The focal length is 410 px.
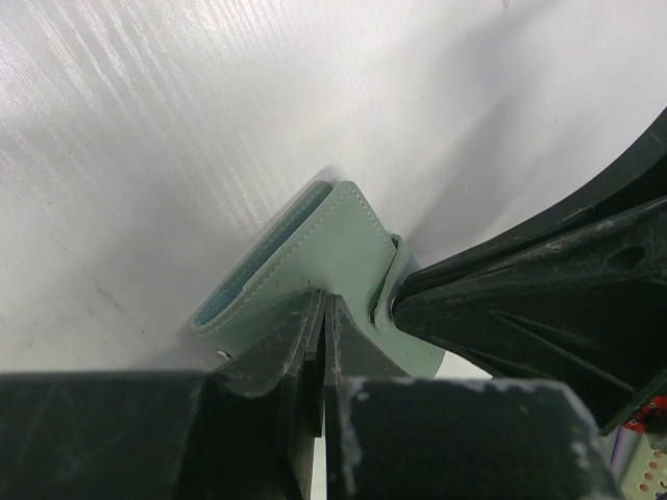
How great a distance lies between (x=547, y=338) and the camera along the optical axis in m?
0.141

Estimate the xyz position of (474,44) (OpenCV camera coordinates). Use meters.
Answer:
(0.068, -0.105, 0.202)

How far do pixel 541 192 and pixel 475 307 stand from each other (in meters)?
0.158

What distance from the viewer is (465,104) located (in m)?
0.205

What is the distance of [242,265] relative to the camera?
0.480 ft

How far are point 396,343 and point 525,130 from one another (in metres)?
0.155

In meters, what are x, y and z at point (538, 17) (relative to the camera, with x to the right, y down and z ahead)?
(0.114, -0.135, 0.230)

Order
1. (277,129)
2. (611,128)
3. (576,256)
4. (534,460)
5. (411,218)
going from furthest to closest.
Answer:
(611,128), (411,218), (277,129), (576,256), (534,460)

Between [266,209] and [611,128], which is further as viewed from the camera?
[611,128]

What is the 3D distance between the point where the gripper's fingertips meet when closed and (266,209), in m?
0.039

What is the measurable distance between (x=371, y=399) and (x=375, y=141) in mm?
155

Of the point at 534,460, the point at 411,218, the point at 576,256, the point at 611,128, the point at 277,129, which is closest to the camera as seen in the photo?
the point at 534,460

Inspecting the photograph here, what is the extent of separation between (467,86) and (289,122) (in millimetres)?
106

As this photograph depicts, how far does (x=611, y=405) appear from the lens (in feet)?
0.447

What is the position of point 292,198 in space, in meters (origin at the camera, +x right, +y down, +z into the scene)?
(-0.017, -0.021, 0.156)

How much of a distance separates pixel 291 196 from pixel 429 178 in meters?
0.078

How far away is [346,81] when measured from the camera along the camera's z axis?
161mm

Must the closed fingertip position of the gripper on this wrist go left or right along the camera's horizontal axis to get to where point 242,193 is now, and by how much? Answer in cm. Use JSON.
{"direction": "left", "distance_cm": 2.9}

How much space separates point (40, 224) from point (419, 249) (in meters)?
0.154

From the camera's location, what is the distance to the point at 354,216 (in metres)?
0.160

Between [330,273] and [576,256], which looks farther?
[330,273]

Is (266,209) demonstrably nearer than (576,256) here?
No

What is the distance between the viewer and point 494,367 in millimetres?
152

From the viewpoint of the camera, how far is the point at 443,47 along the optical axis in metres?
0.190

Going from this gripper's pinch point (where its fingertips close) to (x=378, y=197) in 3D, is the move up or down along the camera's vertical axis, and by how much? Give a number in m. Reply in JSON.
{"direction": "up", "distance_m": 0.041}

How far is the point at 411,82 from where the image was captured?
0.595 feet

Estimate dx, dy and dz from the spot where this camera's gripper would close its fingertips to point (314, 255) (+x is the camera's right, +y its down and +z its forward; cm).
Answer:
(-0.4, -1.6, 0.2)
